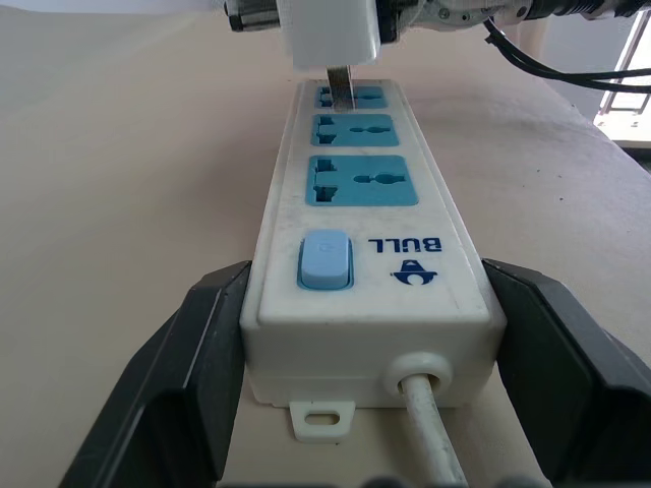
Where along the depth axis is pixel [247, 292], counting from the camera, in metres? 0.092 metres
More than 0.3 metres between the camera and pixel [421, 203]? no
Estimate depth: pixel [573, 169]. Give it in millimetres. 205 millimetres
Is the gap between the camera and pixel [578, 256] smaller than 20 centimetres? yes
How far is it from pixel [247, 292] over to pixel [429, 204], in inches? 2.4 inches
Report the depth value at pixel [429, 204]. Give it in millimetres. 118 millimetres
